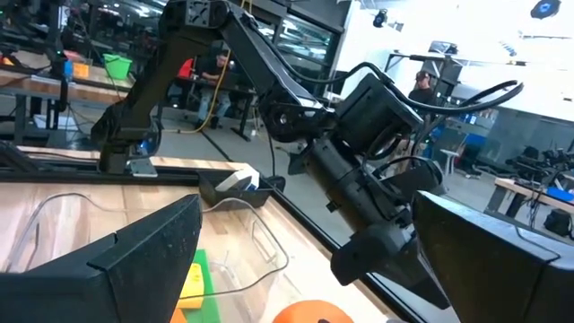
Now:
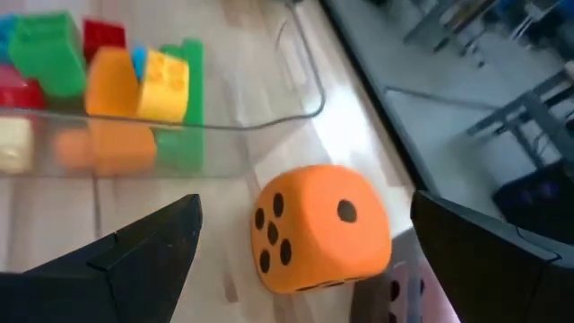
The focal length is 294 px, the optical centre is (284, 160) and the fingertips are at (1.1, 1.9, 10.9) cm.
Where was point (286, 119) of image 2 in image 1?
[265, 276]
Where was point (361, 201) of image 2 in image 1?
[335, 318]
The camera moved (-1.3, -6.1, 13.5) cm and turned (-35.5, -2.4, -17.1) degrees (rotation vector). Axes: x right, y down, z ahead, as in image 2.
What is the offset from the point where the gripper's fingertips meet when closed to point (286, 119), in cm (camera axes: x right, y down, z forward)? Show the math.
Same point in image 1: (265, 276)
Lens distortion: small
Corrected for the turn = (265, 276) rotated by (35.5, 2.4, 17.1) degrees = (273, 81)
Shift in y = 81 - 119 = -38 px
Pixels from centre = 81 - 160 = -79 px
Depth = (focal length * move down - pixels from centre * move ahead) / shift = (294 * (-6.1) - (-79) * 13.5) / (-38) = (-1793.4 - (-1066.5)) / (-38) = -726.9 / (-38) = 19.1 cm
Right of the camera = (x - centre x) * depth / focal length = (286 - 284) * 19.1 / 294 = 0.1 cm
Down from the camera = (y - centre y) * depth / focal length = (119 - 160) * 19.1 / 294 = -2.7 cm
Offset = (right, down, depth) - fingertips = (0.1, -2.7, 19.1) - (1.1, 1.9, 10.9) = (-1.0, -4.6, 8.2) cm
Is that point where the fingertips would close? no
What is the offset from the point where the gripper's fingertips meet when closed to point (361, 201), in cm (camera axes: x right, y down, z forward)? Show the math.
Same point in image 1: (335, 318)
Lens distortion: small
Corrected for the turn = (335, 318) rotated by (35.5, 2.4, 17.1) degrees = (323, 134)
Shift in y = 134 - 201 = -67 px
Pixels from centre = 134 - 160 = -26 px
Depth = (focal length * move down - pixels from centre * move ahead) / shift = (294 * (-6.1) - (-26) * 13.5) / (-67) = (-1793.4 - (-351)) / (-67) = -1442.4 / (-67) = 21.5 cm
Right of the camera = (x - centre x) * depth / focal length = (361 - 284) * 21.5 / 294 = 5.6 cm
Down from the camera = (y - centre y) * depth / focal length = (201 - 160) * 21.5 / 294 = 3.0 cm
Offset = (right, down, depth) - fingertips = (5.6, 3.0, 21.5) - (1.1, 1.9, 10.9) = (4.5, 1.1, 10.6) cm
Is that point where the fingertips would close? no
